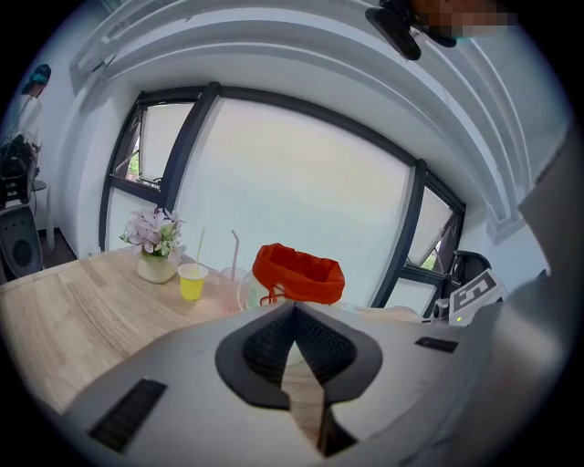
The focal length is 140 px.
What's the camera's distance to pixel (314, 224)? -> about 85.0 centimeters
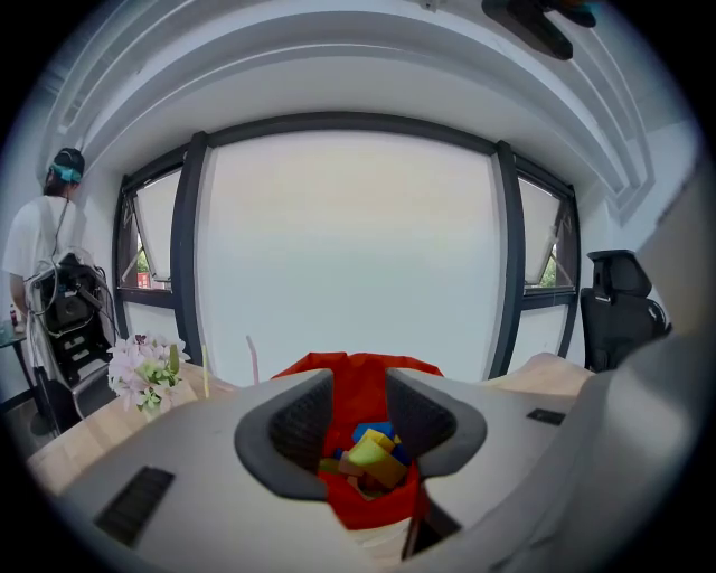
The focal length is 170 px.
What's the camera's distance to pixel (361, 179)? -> about 66.9 centimeters
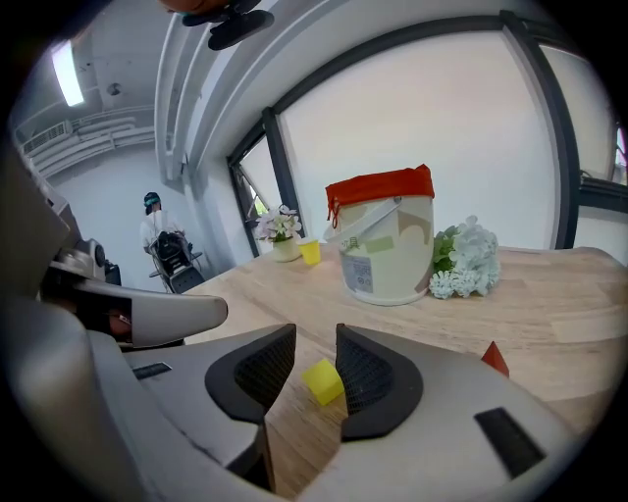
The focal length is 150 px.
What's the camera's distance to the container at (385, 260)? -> about 19.3 centimeters
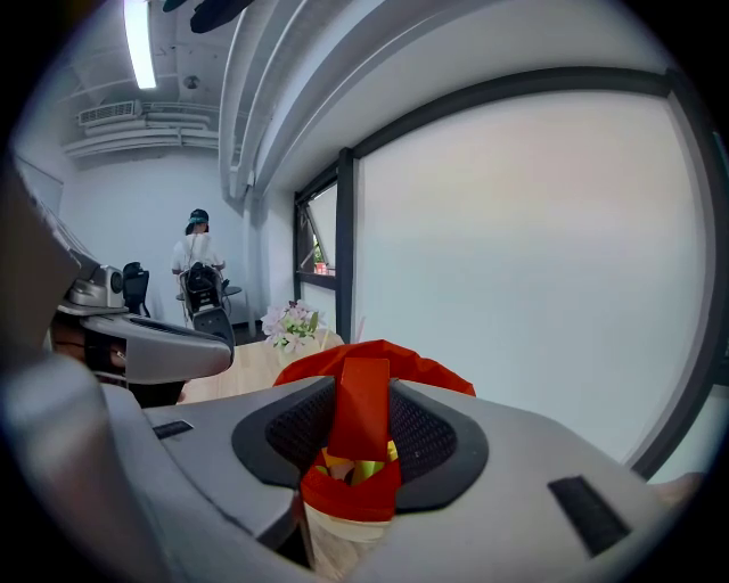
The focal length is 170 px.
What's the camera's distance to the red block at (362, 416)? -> about 8.9 centimeters
